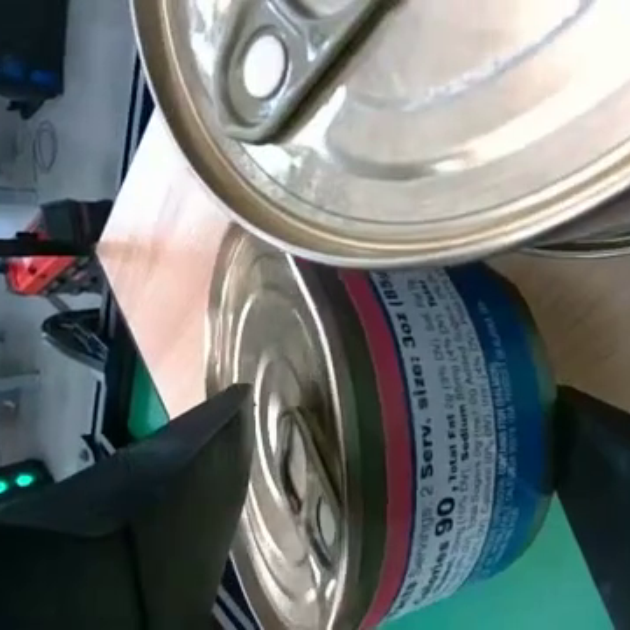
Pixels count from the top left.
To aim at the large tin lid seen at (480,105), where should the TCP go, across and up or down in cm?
Right 0.1 cm, up 5.6 cm.
